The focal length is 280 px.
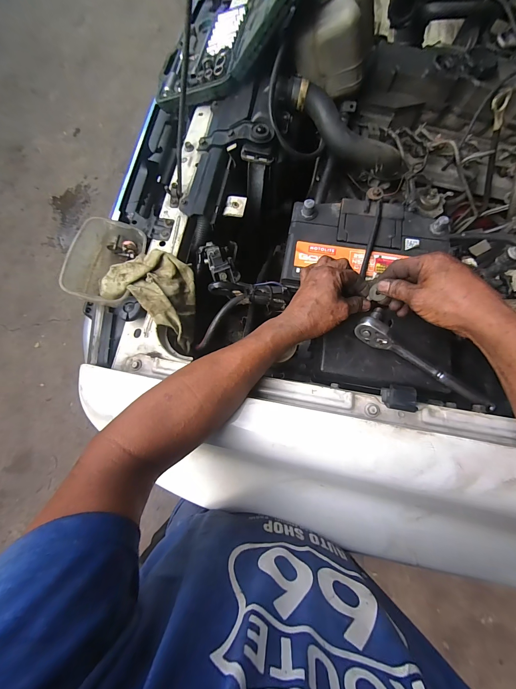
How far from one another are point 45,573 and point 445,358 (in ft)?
1.46

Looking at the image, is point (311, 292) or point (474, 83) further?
point (474, 83)

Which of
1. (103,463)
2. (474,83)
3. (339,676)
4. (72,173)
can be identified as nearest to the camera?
(339,676)

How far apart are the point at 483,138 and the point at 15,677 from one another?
0.99 m

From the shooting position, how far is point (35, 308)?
1.44 metres

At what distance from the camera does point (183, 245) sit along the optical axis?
47.1 centimetres

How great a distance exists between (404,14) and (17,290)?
5.849 ft

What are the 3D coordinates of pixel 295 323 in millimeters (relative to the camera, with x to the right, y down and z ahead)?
(45, -26, 338)

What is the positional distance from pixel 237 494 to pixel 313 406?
16.7cm

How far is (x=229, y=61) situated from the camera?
0.52 meters

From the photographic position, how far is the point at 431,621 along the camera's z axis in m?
1.08

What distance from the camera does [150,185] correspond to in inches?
25.52

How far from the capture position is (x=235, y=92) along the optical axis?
540 mm

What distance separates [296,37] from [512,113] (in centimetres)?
46.3

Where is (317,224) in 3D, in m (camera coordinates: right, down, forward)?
(0.097, -0.197, 0.452)

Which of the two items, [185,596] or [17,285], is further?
[17,285]

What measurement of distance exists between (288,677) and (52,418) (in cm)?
153.9

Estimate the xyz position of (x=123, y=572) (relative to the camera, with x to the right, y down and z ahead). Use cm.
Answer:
(-8.9, 15.0, 18.2)

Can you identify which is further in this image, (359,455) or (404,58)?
(404,58)

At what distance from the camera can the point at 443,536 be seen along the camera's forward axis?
338 millimetres

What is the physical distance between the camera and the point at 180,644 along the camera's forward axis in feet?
0.54

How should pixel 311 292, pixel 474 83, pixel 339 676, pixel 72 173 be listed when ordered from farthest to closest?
pixel 72 173 → pixel 474 83 → pixel 311 292 → pixel 339 676

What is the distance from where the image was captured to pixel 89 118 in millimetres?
1745
